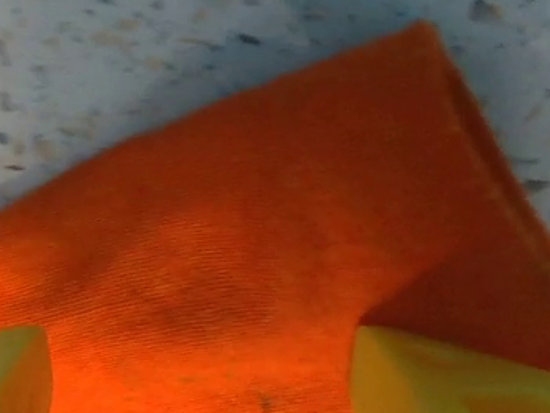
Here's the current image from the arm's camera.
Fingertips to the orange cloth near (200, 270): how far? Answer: Distance is 0.5 inches.
